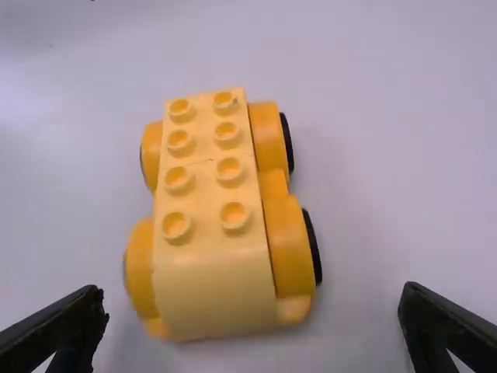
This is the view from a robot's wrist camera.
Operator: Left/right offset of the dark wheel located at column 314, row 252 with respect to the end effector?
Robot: Right: 1.9 cm
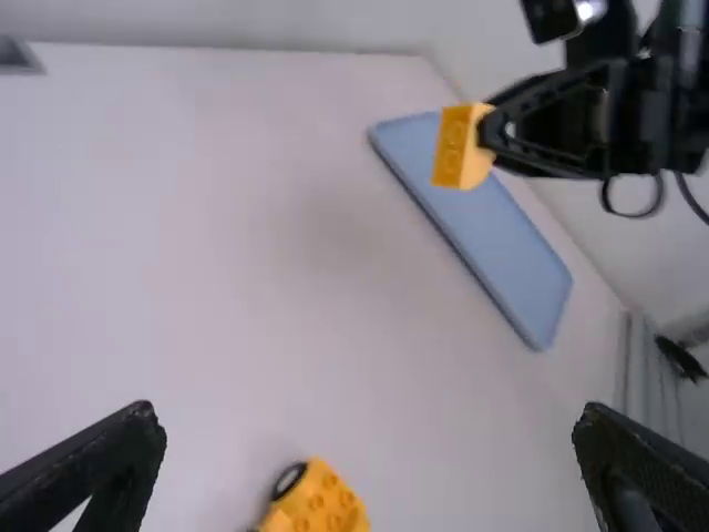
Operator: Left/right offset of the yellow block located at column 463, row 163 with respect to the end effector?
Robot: Right: 5.5 cm
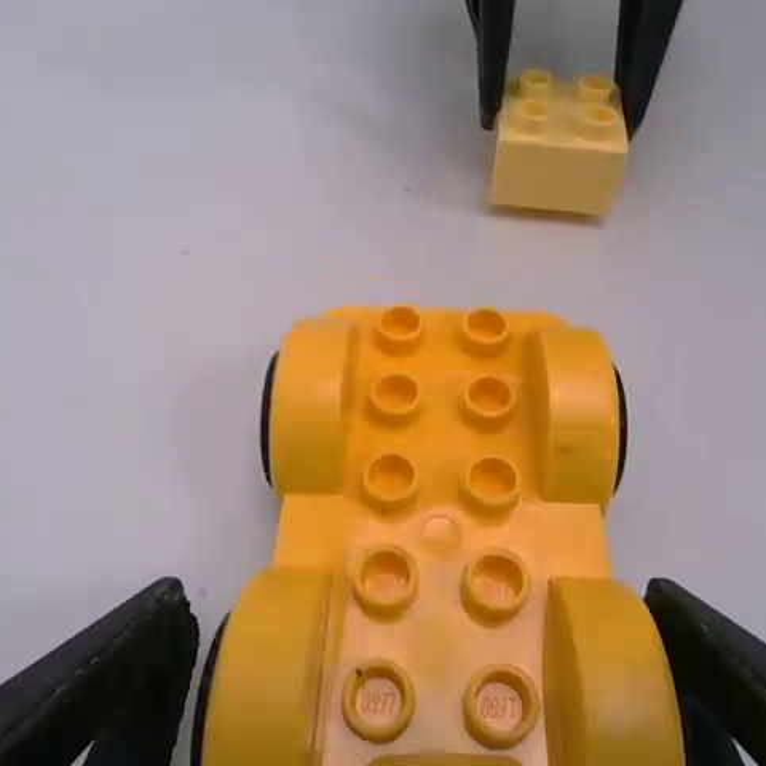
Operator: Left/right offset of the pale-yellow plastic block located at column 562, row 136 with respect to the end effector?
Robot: Right: 3.8 cm
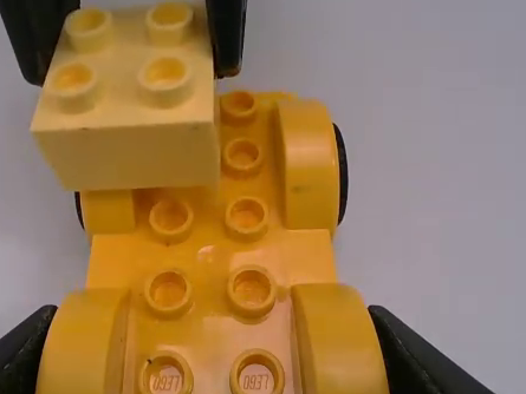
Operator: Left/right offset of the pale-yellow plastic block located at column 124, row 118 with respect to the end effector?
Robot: Left: 1.4 cm
